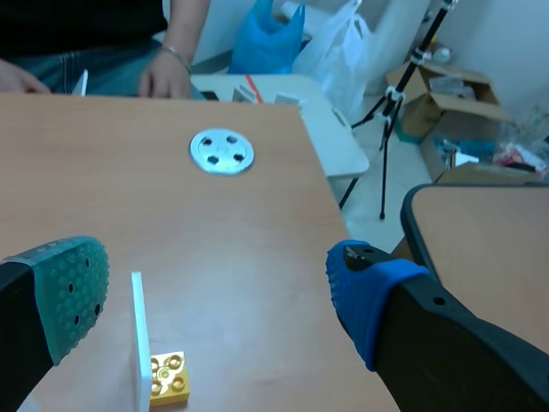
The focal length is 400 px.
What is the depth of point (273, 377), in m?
0.314
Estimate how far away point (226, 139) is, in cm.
46.7
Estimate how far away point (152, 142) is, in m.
0.444
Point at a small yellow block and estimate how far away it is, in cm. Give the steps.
Pixel: (169, 388)
Opposite edges: (164, 354), (170, 403)
Span in the image = √((170 - 164)² + (403 - 354)²) = 49 px
Physical span ≈ 3.5 cm
Depth = focal length × physical span / span in the image = 400 × 3.5 / 49 = 28.6 cm
